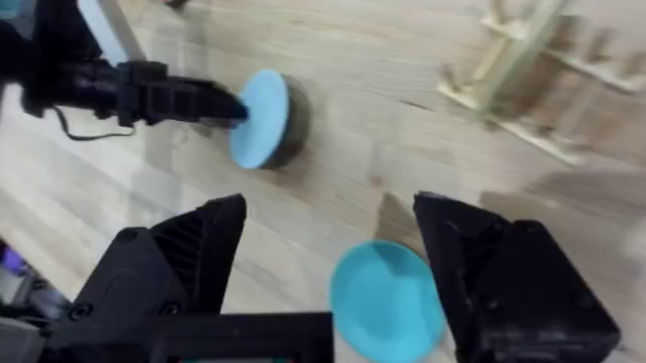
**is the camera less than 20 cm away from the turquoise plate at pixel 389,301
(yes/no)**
no

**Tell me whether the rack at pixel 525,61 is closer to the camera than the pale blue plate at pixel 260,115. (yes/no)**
yes

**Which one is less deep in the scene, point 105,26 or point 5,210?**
point 105,26

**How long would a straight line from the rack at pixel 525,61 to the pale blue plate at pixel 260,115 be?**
27.4 cm

